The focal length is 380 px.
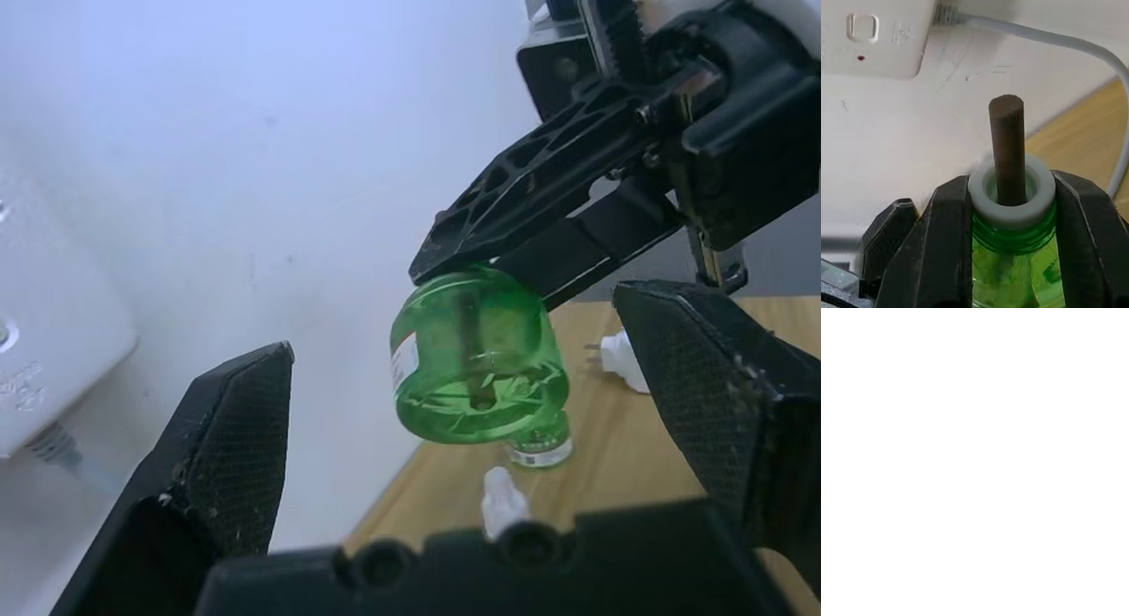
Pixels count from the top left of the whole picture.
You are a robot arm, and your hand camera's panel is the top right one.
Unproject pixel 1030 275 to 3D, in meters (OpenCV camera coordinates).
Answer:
(0.014, 0.031, 0.094)

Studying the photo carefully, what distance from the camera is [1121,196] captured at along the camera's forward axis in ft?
0.964

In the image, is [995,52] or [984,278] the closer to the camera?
[984,278]

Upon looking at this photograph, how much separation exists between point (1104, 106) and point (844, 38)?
22.0cm

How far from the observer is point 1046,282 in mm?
96

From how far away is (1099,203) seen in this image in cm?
7.9

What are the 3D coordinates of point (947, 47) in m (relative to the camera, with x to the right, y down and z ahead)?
(-0.020, -0.076, 0.265)

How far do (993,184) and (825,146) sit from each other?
0.346 m

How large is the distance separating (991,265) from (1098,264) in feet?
0.117

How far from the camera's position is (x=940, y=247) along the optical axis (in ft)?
0.220

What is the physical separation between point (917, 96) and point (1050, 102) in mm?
122

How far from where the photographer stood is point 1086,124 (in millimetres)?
342

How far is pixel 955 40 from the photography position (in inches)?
10.17

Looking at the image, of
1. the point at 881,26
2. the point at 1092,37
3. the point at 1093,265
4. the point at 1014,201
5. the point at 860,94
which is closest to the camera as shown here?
the point at 1093,265

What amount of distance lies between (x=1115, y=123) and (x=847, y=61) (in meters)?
0.215

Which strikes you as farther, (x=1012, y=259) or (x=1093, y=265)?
(x=1012, y=259)

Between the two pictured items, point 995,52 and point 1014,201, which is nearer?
point 1014,201

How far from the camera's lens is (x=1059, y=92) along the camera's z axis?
0.327 m

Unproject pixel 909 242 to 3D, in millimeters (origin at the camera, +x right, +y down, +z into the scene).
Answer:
(-12, 17, 71)

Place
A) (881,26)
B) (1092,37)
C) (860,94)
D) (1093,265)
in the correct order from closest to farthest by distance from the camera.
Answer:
1. (1093,265)
2. (881,26)
3. (1092,37)
4. (860,94)

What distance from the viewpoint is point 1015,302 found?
98 mm

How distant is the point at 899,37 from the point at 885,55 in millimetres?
20

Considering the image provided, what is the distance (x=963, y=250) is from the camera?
6.6 cm
